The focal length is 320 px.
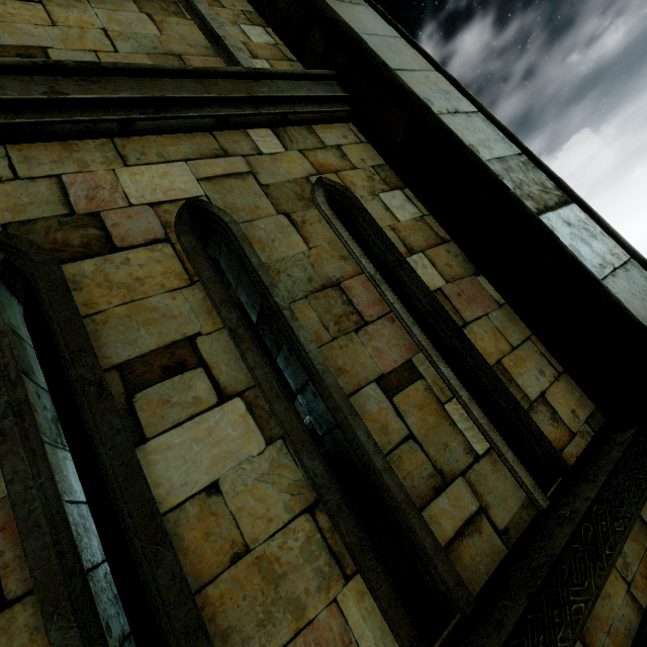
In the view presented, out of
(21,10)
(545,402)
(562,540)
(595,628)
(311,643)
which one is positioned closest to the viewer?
(311,643)

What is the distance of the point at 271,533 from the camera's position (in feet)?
4.33

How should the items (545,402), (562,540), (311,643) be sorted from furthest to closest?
(545,402) > (562,540) > (311,643)

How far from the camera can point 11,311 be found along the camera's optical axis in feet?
5.08

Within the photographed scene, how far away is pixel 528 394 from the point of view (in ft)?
6.90

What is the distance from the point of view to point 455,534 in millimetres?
1539

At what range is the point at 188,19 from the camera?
3.07m

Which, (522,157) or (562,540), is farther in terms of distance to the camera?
(522,157)

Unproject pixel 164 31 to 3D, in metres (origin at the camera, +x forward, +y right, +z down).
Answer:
(2.85, -1.40, -2.57)

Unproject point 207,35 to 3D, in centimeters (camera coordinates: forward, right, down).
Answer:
(300, -107, -267)

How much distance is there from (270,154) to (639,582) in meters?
3.47

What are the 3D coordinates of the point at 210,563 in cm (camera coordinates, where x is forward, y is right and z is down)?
(122, -42, 90)

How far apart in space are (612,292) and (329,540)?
2.10m

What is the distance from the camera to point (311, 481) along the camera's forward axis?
144cm

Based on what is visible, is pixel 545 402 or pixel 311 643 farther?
pixel 545 402

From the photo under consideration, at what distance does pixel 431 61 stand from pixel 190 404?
349cm

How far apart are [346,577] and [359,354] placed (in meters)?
1.02

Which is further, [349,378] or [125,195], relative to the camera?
[125,195]

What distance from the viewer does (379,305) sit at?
2082 mm

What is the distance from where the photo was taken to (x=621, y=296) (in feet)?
6.58

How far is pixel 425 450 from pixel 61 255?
2096mm

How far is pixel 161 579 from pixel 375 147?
326 cm

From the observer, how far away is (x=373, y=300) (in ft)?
6.84
